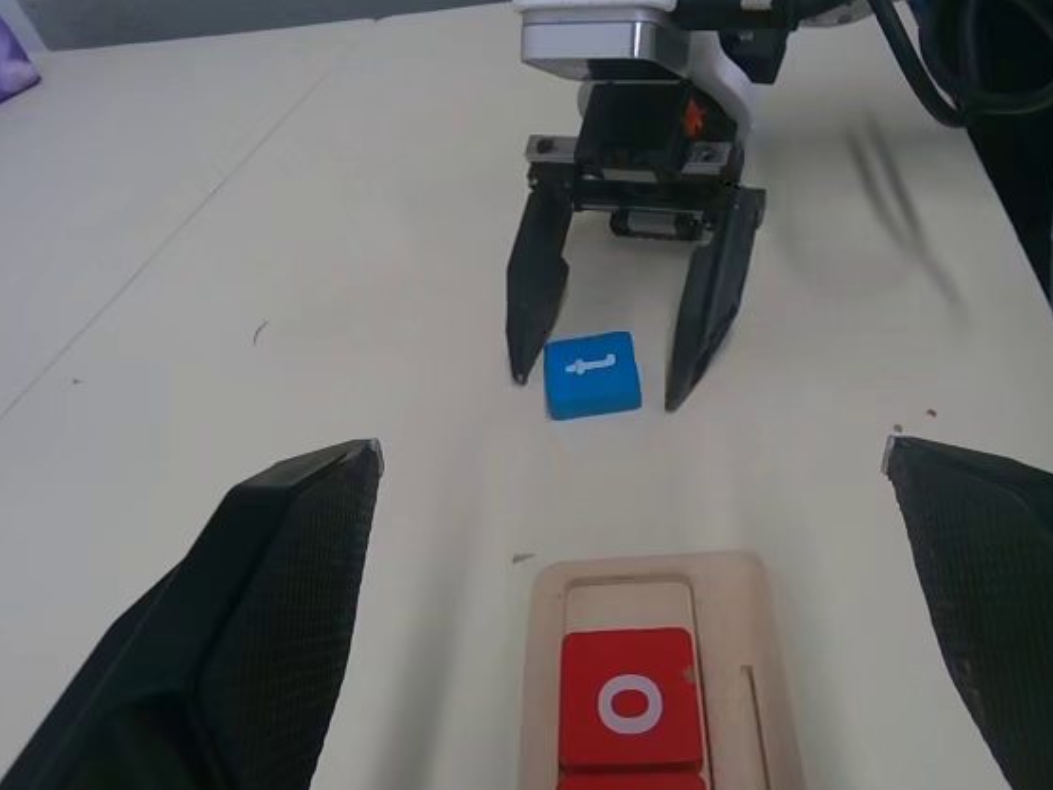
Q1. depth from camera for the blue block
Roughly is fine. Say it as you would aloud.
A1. ten inches

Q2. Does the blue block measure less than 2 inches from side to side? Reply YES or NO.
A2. YES

